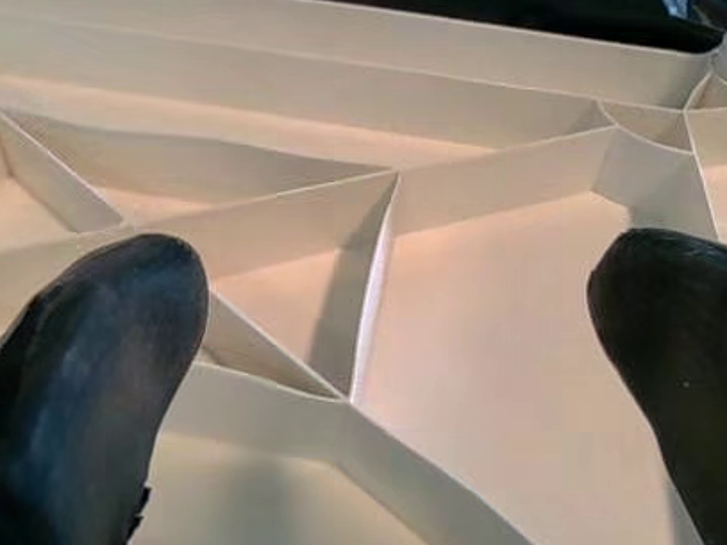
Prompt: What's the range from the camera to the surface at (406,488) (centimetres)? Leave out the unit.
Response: 16.7

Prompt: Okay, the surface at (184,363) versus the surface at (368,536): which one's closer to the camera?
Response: surface at (184,363)

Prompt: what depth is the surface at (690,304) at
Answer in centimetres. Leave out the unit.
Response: 8.1

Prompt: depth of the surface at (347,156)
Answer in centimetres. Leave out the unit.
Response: 27.9

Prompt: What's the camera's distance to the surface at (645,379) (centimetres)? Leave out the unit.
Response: 9.2

